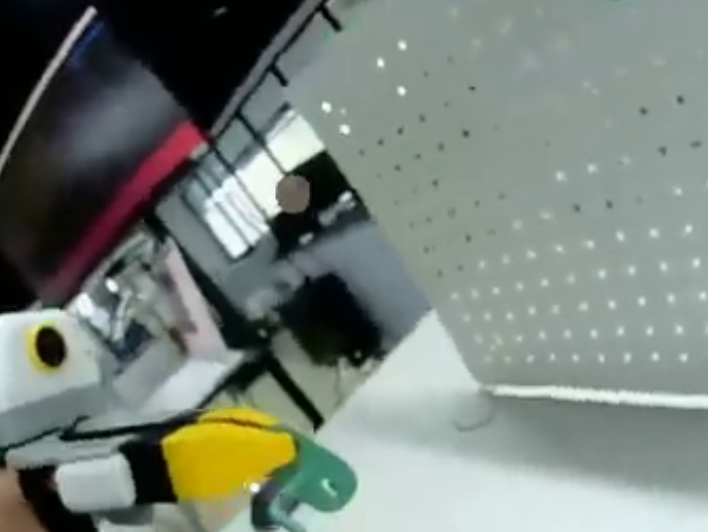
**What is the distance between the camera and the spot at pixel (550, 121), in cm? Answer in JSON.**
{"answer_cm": 26.4}

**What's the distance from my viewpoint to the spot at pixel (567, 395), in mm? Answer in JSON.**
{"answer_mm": 388}

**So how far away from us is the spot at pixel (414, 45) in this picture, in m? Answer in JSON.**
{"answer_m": 0.292}

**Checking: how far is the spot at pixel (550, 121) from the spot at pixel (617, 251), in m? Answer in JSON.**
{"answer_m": 0.098}

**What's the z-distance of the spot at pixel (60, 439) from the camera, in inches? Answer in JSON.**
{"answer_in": 6.8}

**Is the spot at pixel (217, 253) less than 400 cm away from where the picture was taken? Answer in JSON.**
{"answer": false}

